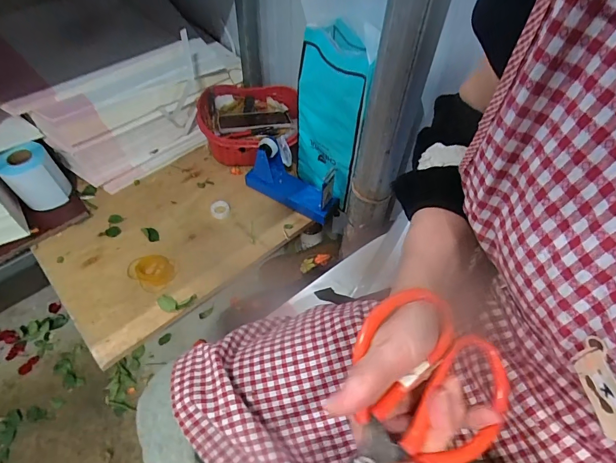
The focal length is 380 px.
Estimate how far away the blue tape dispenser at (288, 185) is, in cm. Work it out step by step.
Endpoints: (255, 159), (338, 205)
Actual size ≈ 19.5 cm
Size in the image = √((338 − 255)² + (205 − 159)²) = 95 px
Distance from the camera = focal length × actual size ÷ size in the image = 380 × 19.5 ÷ 95 = 78.0 cm
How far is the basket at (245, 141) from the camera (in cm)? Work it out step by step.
Endpoints: (196, 117), (297, 117)
Actual size ≈ 22.8 cm
Size in the image = 297 − 196 = 101 px
Distance from the camera = focal length × actual size ÷ size in the image = 380 × 22.8 ÷ 101 = 85.8 cm
